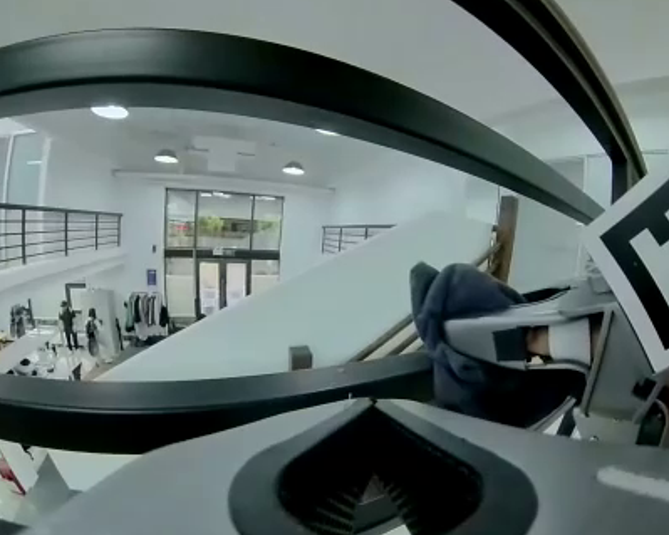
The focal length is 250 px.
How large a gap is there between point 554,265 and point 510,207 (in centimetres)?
198.5

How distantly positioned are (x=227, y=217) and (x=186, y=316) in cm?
316.9

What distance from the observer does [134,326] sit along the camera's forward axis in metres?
6.186

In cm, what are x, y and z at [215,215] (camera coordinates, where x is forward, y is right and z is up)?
(710.5, -345.1, 150.4)

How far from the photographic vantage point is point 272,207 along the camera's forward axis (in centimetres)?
759.7

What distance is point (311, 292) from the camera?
5.578ft

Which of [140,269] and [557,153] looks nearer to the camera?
[557,153]

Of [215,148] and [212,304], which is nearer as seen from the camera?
[215,148]

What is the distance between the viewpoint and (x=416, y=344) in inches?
78.63

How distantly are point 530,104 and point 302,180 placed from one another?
669.6 centimetres

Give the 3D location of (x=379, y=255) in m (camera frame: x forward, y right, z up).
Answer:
(1.830, 0.329, 0.088)

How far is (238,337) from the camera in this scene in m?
1.583

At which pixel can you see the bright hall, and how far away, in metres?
(161, 306), 6.557 metres

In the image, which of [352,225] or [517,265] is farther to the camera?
[352,225]

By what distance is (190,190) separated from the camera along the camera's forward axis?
22.185 ft

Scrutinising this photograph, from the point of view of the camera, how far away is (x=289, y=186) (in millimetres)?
7540

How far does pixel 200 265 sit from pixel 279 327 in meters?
6.562

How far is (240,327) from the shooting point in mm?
1583
